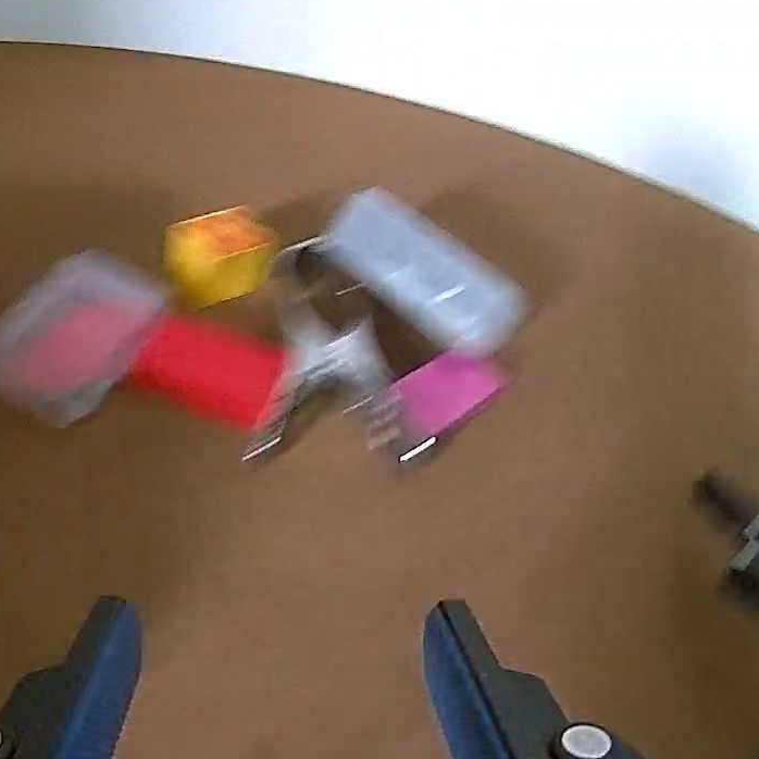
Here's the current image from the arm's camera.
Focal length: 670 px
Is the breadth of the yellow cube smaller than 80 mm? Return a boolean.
True
